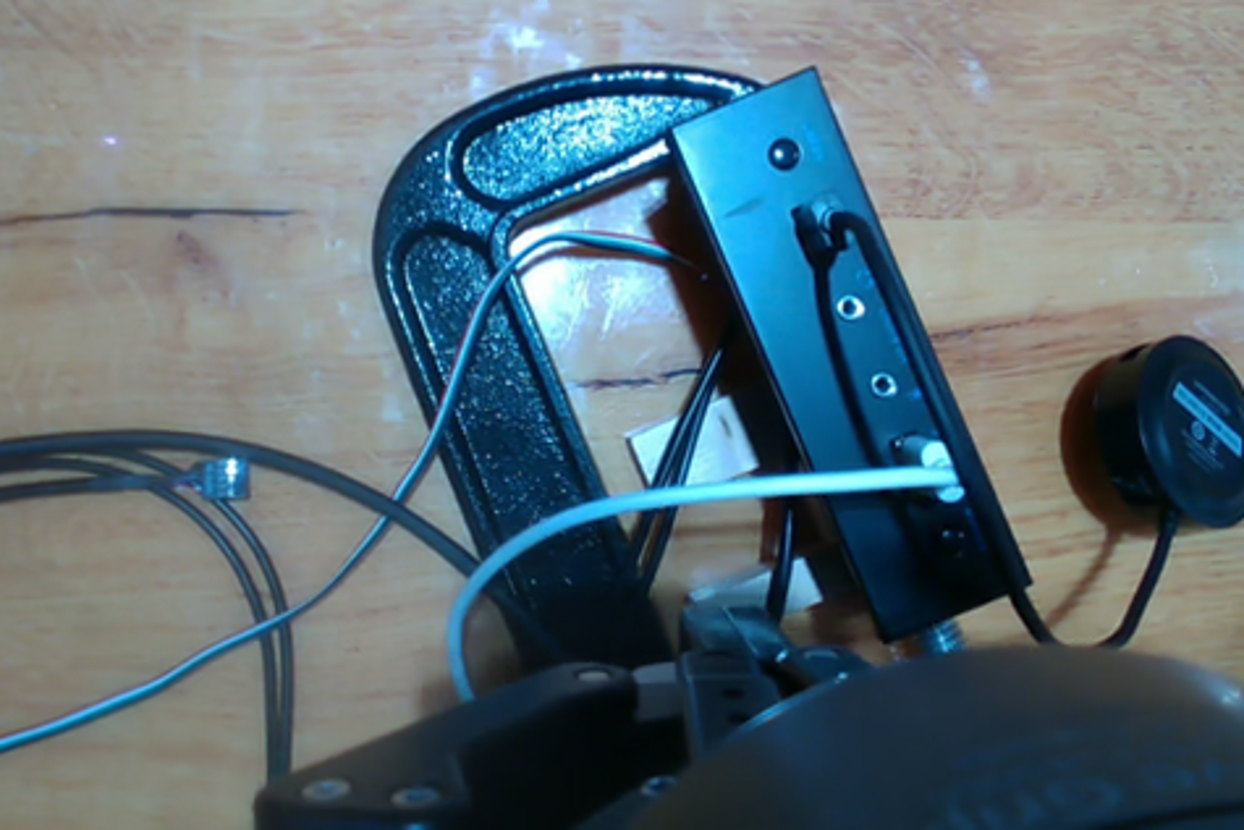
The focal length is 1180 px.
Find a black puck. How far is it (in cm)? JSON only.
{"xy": [1171, 401], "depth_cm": 36.1}
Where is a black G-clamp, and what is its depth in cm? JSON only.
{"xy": [601, 126], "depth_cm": 38.6}
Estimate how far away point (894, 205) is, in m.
0.396
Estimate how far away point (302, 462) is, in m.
0.390
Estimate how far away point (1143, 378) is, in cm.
36.0
